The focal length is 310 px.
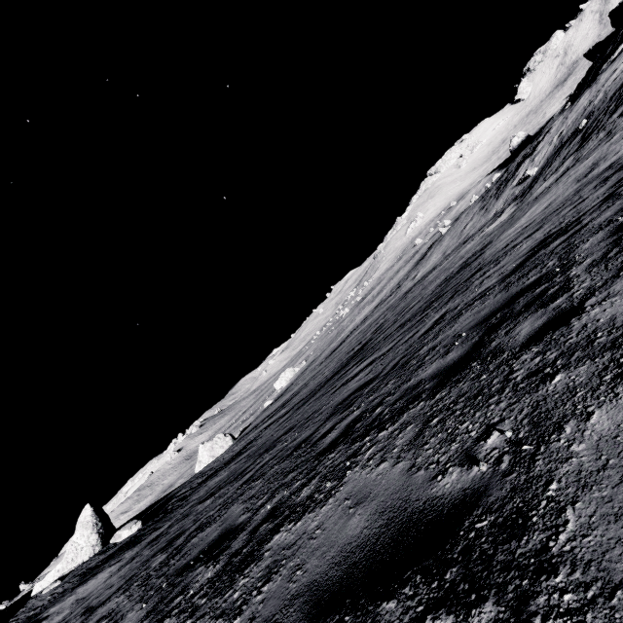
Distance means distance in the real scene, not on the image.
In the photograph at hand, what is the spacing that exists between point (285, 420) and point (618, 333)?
13.8 m

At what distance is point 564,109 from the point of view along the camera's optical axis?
39.5 meters

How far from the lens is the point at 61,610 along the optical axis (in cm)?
965

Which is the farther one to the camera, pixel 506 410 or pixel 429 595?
pixel 506 410

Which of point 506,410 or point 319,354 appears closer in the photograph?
point 506,410

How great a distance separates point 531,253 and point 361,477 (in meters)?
6.98

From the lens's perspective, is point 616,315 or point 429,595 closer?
point 429,595

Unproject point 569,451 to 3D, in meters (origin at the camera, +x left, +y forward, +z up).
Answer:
(-1.24, 1.49, -0.67)

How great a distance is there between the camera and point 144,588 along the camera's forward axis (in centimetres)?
555

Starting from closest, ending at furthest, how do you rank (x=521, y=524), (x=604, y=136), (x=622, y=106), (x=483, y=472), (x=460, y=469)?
(x=521, y=524), (x=483, y=472), (x=460, y=469), (x=604, y=136), (x=622, y=106)

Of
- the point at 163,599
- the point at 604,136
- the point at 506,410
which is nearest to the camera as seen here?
the point at 506,410

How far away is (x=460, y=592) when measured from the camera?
50.8 inches

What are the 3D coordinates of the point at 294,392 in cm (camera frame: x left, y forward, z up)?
(178, 3247, -847)

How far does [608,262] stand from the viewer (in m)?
3.23

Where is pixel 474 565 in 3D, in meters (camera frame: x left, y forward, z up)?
(-0.71, 1.35, -1.10)

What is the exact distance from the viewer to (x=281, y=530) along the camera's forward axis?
3.27 metres

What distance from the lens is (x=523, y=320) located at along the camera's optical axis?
139 inches

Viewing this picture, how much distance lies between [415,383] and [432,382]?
55 cm

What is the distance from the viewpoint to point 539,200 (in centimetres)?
1473

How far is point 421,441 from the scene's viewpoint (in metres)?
2.68

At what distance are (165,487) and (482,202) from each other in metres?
92.1

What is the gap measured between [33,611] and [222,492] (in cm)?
1038

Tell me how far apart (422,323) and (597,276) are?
611 centimetres
